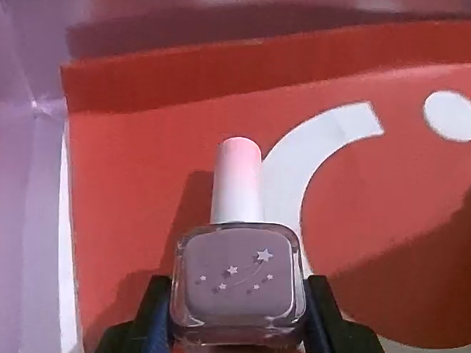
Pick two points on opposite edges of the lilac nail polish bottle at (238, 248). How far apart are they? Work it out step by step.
True size ≈ 3.4 cm
Endpoints: (176, 252), (300, 246)
Size in the image = √((300 − 176)² + (252 − 246)²) = 124 px
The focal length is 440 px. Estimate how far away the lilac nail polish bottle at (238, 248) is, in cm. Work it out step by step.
Distance = focal length × true size / size in the image = 440 × 3.4 / 124 = 12.1 cm
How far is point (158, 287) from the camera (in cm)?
11.5
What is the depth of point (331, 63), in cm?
20.2
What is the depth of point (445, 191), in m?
0.174
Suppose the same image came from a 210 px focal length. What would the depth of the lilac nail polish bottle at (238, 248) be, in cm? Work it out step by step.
Distance = focal length × true size / size in the image = 210 × 3.4 / 124 = 5.8 cm
